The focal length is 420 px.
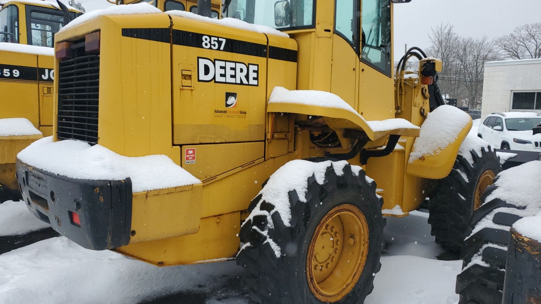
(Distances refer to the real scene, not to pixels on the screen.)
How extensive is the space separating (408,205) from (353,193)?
183cm

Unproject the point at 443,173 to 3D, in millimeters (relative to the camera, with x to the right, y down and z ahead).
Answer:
(1919, 242, 4676)

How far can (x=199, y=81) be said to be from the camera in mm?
3053

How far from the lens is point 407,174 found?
15.9 feet

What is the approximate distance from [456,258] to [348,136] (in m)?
2.28

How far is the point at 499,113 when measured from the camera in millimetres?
16094

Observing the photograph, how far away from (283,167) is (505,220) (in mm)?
1521

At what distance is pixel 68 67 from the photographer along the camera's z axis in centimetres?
324

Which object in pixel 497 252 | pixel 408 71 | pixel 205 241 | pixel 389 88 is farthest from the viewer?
pixel 408 71

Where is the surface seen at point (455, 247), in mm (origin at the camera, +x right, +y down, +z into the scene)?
(2192, 1132, 5000)

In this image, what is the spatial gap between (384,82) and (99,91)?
2.91m

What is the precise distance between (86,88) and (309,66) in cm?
177

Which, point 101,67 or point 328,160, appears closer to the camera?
point 101,67

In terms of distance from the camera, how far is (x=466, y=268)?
2.56 metres

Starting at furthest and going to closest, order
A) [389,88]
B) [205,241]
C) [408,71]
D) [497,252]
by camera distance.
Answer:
1. [408,71]
2. [389,88]
3. [205,241]
4. [497,252]

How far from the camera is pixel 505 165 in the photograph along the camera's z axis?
6.99 m

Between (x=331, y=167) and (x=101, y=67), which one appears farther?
(x=331, y=167)

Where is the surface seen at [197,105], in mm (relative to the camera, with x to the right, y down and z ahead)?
(-528, -334, 3062)

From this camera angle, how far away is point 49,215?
9.31 ft

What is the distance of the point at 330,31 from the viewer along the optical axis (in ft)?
11.6

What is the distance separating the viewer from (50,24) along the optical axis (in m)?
8.39

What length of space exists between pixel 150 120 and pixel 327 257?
73.0 inches

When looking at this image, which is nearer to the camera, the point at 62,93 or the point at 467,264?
the point at 467,264
